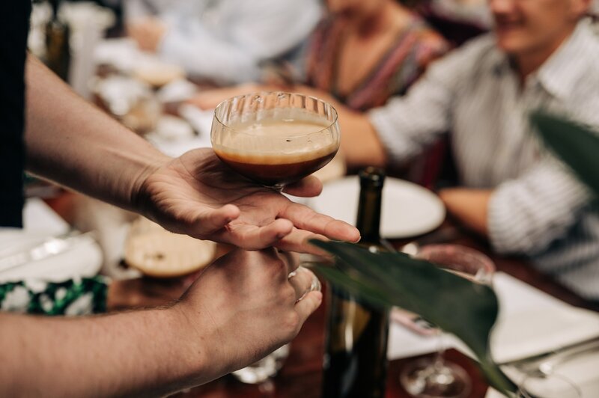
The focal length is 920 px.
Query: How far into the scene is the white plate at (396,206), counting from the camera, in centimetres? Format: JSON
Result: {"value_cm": 172.2}
